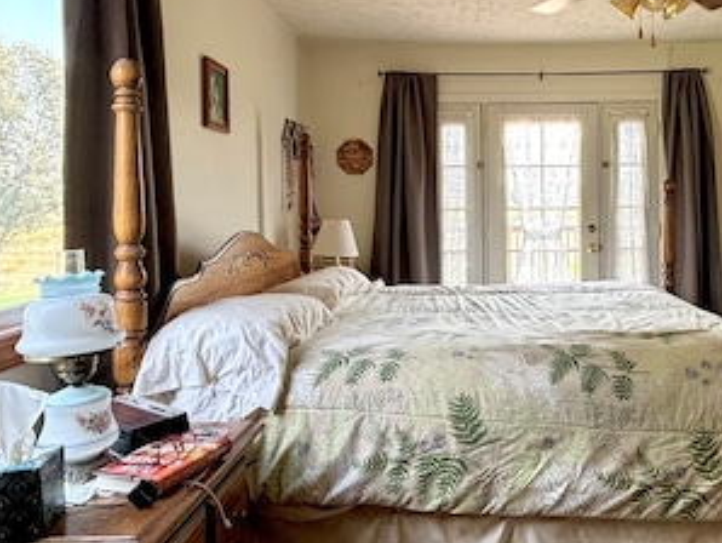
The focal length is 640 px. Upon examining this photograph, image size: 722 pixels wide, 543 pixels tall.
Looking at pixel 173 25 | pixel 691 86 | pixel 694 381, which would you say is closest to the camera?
pixel 694 381

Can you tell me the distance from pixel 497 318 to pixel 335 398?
885 millimetres

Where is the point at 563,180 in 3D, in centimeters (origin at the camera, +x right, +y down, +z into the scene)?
(156, -70, 467)

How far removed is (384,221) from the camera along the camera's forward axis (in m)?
4.77

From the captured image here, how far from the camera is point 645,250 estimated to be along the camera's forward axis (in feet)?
15.0

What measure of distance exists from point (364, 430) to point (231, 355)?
0.47m

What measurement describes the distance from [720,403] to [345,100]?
369cm

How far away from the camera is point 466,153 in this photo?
15.7 ft

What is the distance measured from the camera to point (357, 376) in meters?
2.06

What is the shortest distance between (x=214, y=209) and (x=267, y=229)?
77 centimetres

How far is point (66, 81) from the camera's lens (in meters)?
2.02

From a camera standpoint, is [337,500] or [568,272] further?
[568,272]

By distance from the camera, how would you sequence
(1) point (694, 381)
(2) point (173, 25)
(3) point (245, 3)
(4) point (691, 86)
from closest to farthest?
(1) point (694, 381) → (2) point (173, 25) → (3) point (245, 3) → (4) point (691, 86)

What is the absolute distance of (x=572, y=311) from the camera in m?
2.68

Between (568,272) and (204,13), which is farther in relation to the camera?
(568,272)

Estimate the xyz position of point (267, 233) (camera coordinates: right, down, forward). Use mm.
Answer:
(-512, -248, 4049)

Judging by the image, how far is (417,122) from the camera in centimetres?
466

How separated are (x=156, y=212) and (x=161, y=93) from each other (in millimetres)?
408

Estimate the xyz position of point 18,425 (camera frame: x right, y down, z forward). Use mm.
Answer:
(-641, 287, 1459)

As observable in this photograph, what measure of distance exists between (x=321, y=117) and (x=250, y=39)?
1236mm

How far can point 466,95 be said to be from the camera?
4720 millimetres

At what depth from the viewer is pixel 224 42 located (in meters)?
3.35

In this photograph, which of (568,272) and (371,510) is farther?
(568,272)
